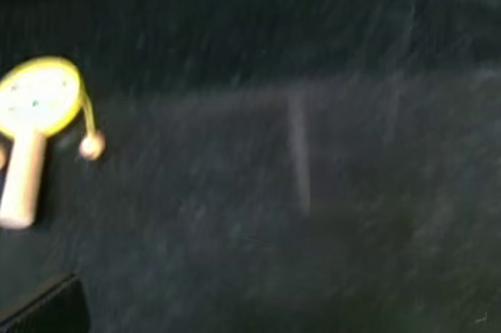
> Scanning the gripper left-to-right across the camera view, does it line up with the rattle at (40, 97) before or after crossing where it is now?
Before
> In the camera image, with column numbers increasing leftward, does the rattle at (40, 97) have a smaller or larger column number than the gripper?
Larger
